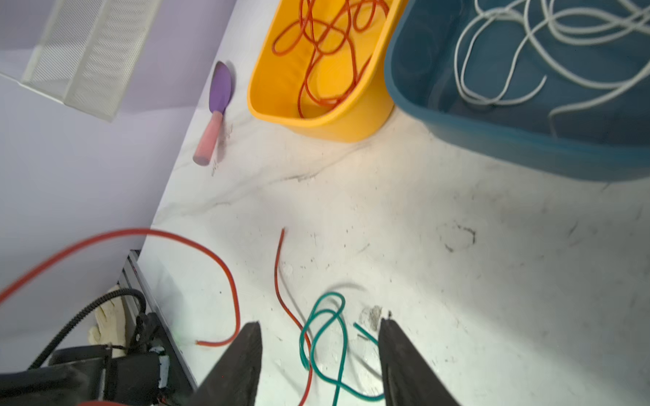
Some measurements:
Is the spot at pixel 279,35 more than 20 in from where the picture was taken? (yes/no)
No
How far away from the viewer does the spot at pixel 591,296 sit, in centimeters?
Around 13.7 cm
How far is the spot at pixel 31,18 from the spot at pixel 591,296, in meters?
Around 0.702 m
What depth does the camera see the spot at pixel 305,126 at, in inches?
Around 7.8 in
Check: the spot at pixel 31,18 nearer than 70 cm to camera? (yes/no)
Yes
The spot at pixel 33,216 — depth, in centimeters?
Around 42.2 cm
